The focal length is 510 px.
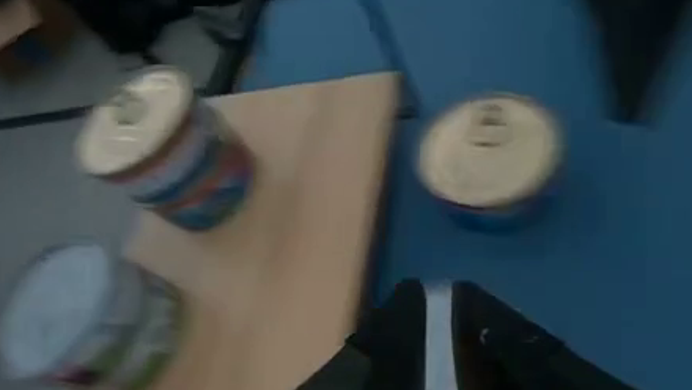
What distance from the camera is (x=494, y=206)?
11.48 inches

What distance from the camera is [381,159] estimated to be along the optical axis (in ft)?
1.12

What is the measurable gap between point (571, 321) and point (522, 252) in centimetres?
5.3

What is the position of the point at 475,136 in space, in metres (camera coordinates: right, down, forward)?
(0.084, -0.038, 0.323)

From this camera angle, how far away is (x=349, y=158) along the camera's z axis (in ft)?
1.16

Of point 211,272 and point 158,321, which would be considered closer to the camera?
point 158,321

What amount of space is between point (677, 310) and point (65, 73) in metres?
2.91

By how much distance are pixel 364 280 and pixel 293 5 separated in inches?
14.64

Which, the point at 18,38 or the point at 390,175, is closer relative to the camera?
the point at 390,175

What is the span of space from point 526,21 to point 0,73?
128.87 inches

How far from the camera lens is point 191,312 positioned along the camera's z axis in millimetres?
342

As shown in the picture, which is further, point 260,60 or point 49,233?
point 49,233

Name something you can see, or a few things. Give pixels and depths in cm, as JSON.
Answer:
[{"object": "gold-lidded tin", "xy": [489, 159], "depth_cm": 31.0}]

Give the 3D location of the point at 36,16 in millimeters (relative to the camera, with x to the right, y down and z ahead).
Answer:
(-1461, -847, 2611)

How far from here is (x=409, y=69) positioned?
439 mm

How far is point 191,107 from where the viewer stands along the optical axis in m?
0.32

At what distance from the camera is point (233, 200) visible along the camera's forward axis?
363 millimetres

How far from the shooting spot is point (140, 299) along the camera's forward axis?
31.4 centimetres
